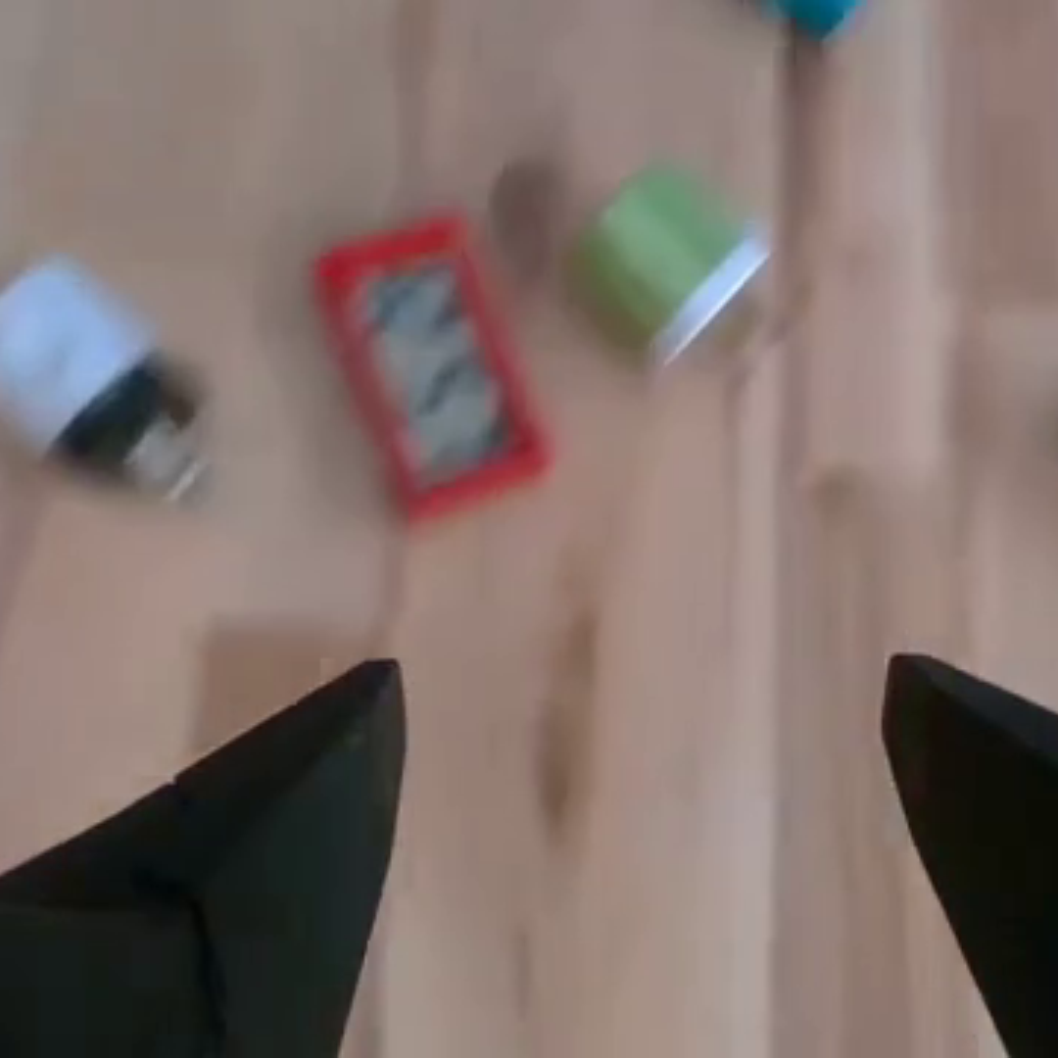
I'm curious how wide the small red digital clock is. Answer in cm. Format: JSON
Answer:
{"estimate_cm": 3.6}
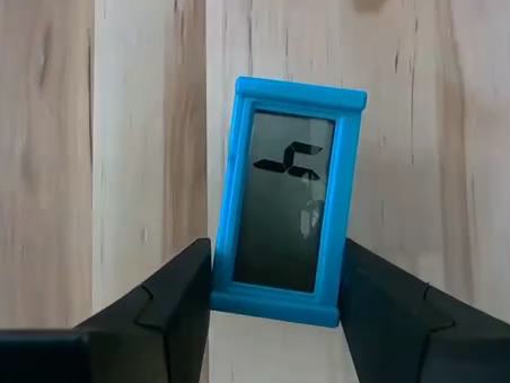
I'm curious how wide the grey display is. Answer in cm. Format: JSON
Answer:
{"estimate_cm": 2.1}
